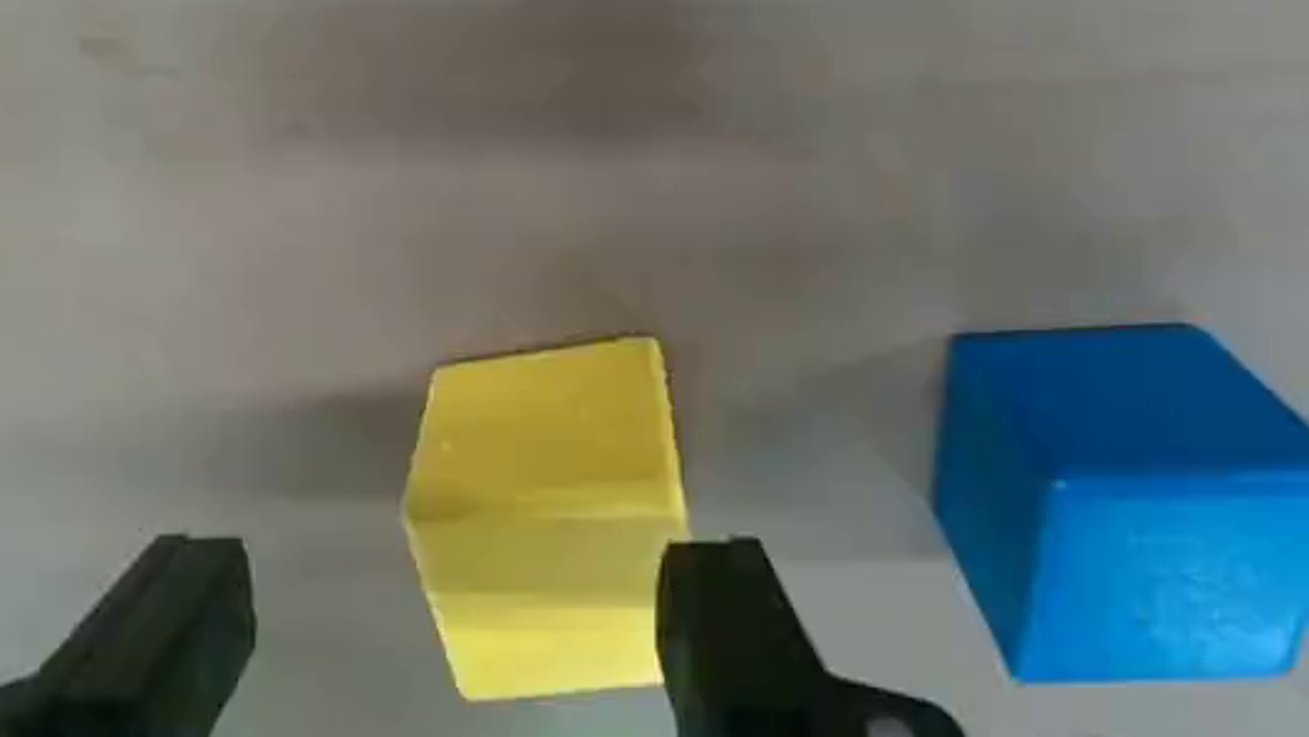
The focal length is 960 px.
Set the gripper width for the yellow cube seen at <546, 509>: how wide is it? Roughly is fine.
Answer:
Roughly 5 centimetres.
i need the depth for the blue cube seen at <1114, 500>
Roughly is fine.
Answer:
Roughly 16 centimetres.
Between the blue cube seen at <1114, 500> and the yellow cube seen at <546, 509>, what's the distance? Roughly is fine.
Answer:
Roughly 9 centimetres.
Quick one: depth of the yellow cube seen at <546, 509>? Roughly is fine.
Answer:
Roughly 16 centimetres.
